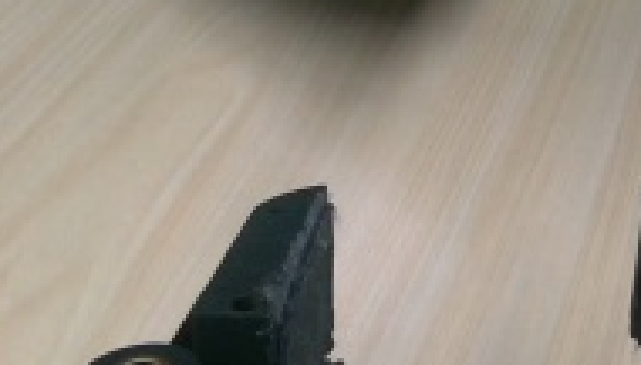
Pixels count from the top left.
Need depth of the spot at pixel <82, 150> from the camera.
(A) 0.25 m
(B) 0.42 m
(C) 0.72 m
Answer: (A)
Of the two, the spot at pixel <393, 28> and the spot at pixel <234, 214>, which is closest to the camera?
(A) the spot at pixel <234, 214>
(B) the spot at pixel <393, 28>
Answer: (A)
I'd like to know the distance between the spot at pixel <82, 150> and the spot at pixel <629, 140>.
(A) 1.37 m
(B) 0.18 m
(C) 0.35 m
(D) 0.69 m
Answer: (B)
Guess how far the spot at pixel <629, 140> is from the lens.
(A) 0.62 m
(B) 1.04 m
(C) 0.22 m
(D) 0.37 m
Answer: (C)
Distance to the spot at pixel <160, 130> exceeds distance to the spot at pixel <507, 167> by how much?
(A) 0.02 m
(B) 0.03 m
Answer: (B)
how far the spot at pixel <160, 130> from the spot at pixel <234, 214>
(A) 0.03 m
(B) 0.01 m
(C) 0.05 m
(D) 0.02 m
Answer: (C)
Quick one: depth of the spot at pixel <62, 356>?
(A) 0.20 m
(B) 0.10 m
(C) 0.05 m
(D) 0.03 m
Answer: (A)
